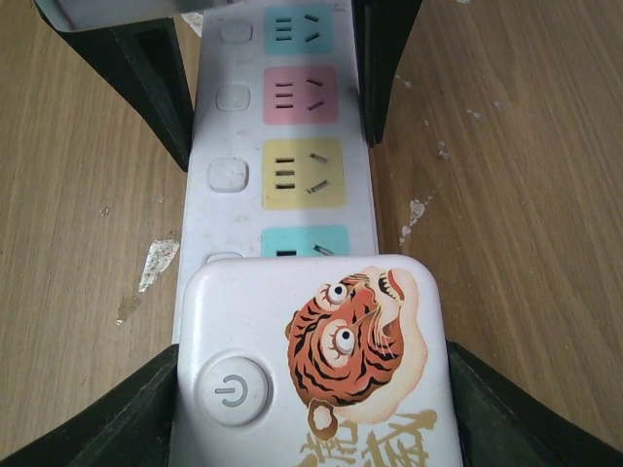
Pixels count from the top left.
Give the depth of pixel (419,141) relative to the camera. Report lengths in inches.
Around 7.9in.
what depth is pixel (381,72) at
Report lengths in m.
Around 0.141m.
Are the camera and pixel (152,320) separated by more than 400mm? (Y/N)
N.
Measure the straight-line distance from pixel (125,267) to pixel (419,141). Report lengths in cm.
Around 16.0cm.
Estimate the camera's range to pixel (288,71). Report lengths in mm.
Around 180mm.
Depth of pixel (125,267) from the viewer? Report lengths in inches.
Around 7.0in.
